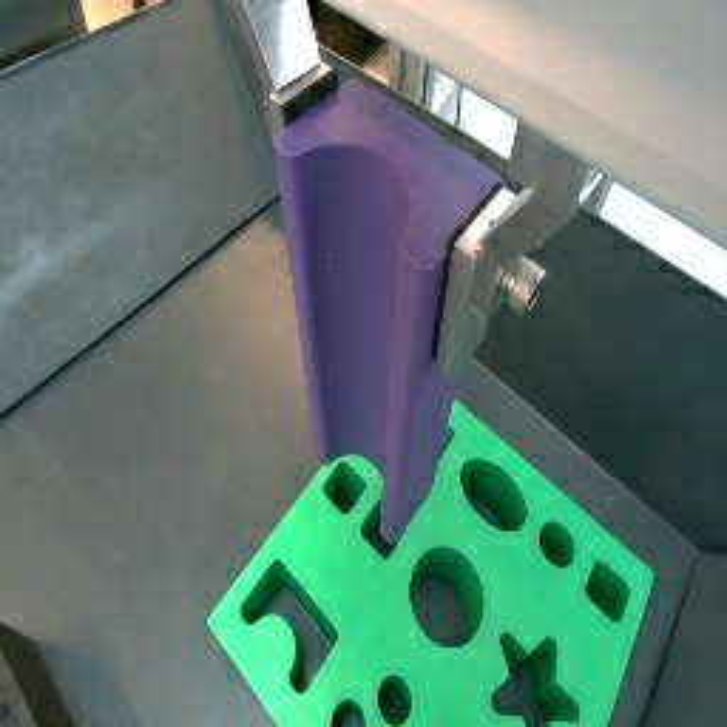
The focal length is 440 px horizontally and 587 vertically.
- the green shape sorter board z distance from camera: 0.308 meters
